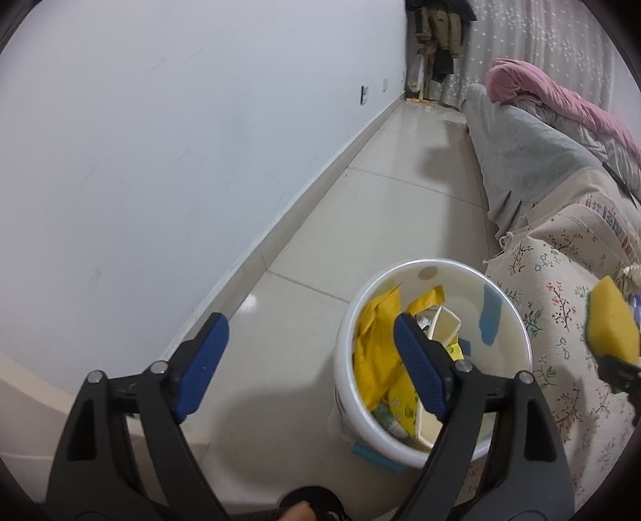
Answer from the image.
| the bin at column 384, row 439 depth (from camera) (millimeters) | 115 |
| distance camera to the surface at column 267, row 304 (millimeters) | 542 |
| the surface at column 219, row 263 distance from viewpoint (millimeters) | 451 |
